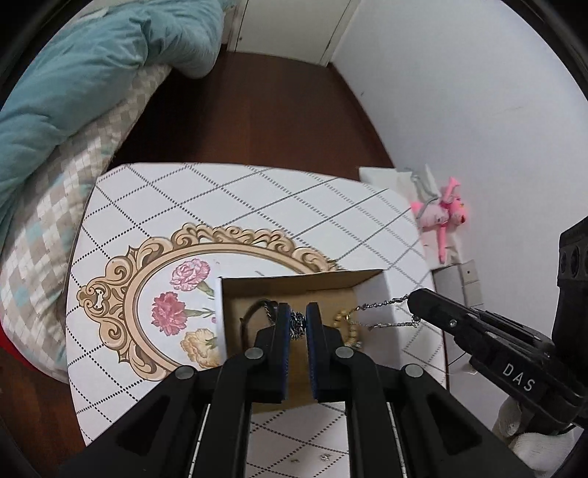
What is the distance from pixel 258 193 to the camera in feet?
1.010

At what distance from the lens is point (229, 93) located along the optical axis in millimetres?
1055

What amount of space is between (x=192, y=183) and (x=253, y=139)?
0.800m

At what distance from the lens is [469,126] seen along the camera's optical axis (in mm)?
580

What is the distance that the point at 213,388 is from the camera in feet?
0.214

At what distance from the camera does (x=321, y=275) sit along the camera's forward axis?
0.219 metres

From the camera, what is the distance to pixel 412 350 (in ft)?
0.943

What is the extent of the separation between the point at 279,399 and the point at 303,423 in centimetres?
20.9

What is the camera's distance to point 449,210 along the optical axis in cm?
68.0

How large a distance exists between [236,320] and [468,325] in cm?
21.8

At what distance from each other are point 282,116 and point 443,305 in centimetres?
124.9

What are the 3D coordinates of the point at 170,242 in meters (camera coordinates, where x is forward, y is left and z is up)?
(0.245, 0.153, 0.008)

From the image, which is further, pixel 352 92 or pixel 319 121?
pixel 352 92

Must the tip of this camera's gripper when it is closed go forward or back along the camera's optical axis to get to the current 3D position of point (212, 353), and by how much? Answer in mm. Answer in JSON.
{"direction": "forward", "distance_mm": 84}

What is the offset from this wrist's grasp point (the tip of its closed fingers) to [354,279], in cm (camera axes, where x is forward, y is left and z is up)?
(12.2, -6.7, 0.1)

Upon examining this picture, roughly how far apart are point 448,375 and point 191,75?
5.534ft

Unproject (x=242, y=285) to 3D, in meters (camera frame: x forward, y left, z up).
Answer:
(0.206, 0.050, -0.034)

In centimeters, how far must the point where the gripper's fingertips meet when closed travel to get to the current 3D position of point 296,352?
13.8

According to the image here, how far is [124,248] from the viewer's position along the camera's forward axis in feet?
0.725

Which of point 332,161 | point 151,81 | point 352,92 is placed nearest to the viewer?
point 151,81

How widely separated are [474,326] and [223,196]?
304mm

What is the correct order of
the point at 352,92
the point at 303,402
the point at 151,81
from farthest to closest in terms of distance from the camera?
the point at 352,92 → the point at 151,81 → the point at 303,402

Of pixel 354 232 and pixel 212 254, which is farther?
pixel 354 232

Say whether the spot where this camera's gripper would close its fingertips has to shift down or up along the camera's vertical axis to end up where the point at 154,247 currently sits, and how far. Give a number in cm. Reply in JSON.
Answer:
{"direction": "up", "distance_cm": 3.8}

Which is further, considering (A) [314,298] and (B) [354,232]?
(B) [354,232]

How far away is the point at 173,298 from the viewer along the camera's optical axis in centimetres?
22.3

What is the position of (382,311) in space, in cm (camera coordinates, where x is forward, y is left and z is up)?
(23.5, -9.8, -7.0)
